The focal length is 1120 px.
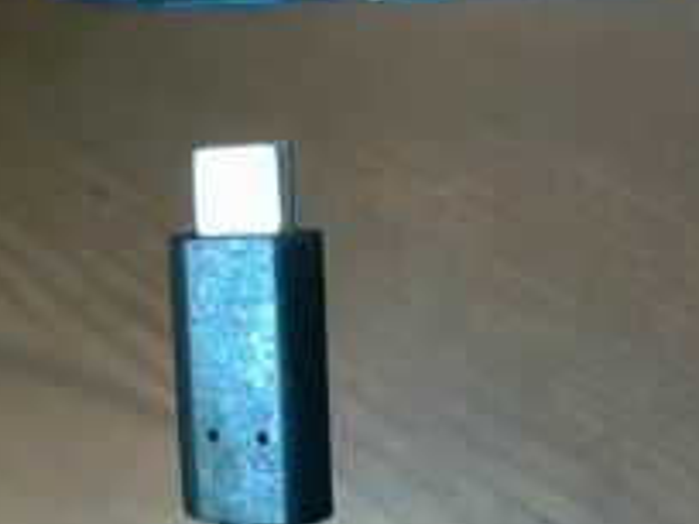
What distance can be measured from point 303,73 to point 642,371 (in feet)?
0.391

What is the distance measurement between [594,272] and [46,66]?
0.566ft

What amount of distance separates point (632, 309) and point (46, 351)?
0.158 m

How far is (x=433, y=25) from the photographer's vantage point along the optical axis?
299mm

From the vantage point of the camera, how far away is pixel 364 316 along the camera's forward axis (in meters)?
0.285

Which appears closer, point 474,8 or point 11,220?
point 474,8

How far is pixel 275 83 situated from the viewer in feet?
1.013

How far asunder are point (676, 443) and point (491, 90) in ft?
0.322

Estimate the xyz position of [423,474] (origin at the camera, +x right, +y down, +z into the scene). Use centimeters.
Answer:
(1.7, 5.2, 27.2)

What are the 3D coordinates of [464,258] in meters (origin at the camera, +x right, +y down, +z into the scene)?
(0.028, -0.001, 0.282)

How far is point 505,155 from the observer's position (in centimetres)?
28.5

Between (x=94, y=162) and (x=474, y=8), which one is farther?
(x=94, y=162)

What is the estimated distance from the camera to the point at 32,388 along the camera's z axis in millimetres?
308

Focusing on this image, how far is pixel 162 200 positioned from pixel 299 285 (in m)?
0.228

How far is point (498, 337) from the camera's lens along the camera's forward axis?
0.275m

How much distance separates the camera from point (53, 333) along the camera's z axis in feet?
1.017

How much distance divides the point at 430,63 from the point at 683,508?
127 mm

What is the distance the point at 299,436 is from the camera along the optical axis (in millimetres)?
88

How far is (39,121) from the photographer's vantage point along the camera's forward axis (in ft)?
1.078

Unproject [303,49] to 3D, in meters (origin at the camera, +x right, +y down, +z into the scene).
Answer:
(-0.013, -0.058, 0.309)
